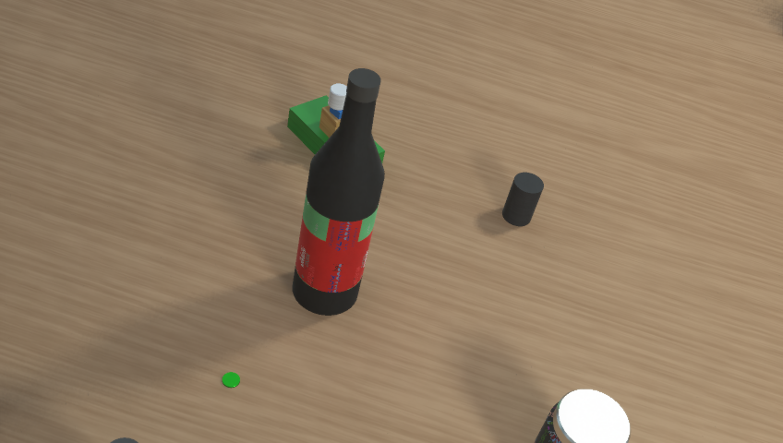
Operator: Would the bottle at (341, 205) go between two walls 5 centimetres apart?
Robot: No.
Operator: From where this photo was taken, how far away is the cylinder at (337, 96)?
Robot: 115.6 centimetres.
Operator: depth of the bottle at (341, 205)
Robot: 91.5 centimetres.
